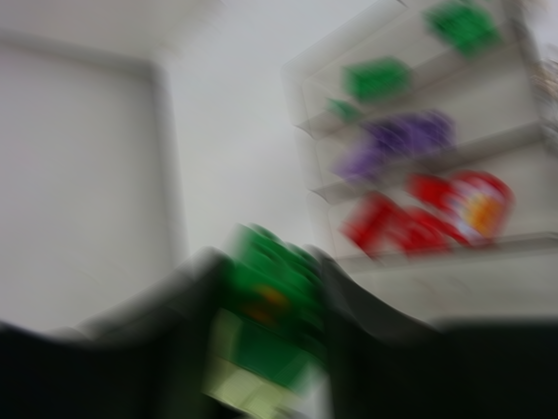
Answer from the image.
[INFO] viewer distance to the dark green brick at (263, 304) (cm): 12
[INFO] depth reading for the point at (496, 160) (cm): 33
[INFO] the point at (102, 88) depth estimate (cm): 78
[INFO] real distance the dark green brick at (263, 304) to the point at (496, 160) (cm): 30
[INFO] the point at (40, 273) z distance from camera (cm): 65
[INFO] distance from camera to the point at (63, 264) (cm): 68
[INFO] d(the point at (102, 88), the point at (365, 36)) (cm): 61
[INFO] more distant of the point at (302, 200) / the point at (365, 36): point at (302, 200)
